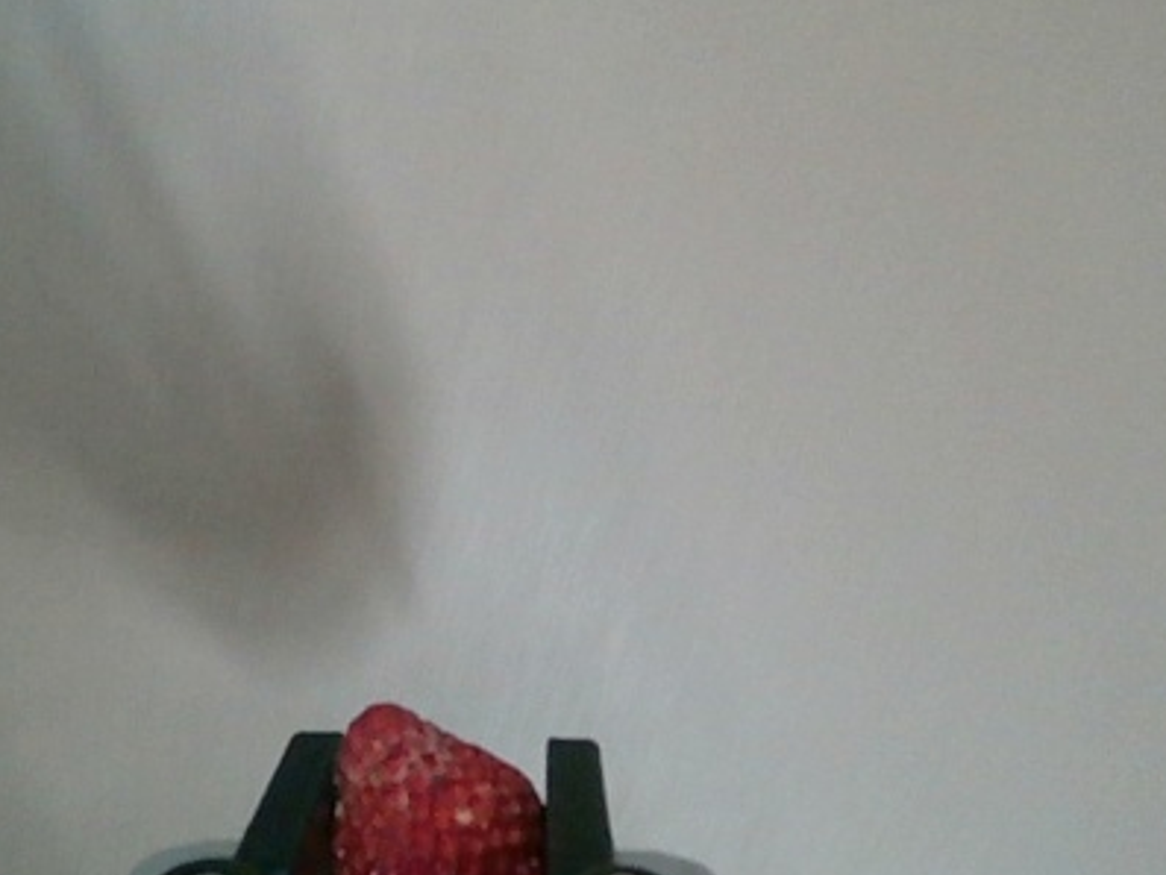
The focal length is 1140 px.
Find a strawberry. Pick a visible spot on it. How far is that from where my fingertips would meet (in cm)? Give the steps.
Where the fingertips would meet: pixel (443, 848), depth ≈ 16.4 cm
Strawberry: pixel (436, 817), depth ≈ 12.9 cm
Ahead = object depth - fingertip depth = 12.9 - 16.4 = -3.5 cm
Right of the fingertips ≈ 0.1 cm
Down from the fingertips ≈ -1.7 cm
Distance = sqrt(ahead^2 + right^2 + down^2) = sqrt((-3.5)^2 + 0.1^2 + (-1.7)^2) = 3.9 cm
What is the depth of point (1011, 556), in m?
0.242
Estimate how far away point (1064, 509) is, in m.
0.243
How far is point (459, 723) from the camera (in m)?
0.218
